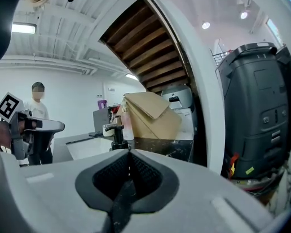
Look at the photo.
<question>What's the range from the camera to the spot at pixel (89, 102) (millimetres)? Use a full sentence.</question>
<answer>The spot at pixel (89, 102) appears at a camera distance of 2247 mm.</answer>
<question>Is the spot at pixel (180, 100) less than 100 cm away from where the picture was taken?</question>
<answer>nope</answer>
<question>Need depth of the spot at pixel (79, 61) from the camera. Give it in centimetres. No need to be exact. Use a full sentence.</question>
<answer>From the lens, the spot at pixel (79, 61) is about 165 cm away.</answer>
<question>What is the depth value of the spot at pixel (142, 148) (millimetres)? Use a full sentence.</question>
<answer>The distance from the camera to the spot at pixel (142, 148) is 393 mm.</answer>
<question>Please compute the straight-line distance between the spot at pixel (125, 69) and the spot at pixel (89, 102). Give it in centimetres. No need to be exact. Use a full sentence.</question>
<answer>The distance of the spot at pixel (125, 69) from the spot at pixel (89, 102) is about 171 cm.</answer>
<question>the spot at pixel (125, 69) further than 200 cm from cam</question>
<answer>yep</answer>
